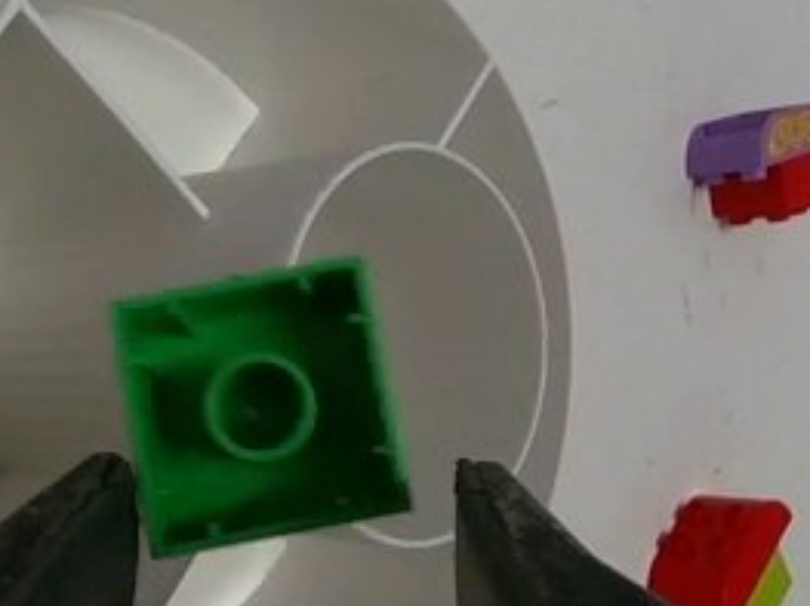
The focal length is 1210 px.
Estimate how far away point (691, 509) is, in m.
0.463
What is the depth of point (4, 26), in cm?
16.2
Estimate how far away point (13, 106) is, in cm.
18.4
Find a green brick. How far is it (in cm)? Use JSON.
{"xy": [263, 395], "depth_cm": 14.0}
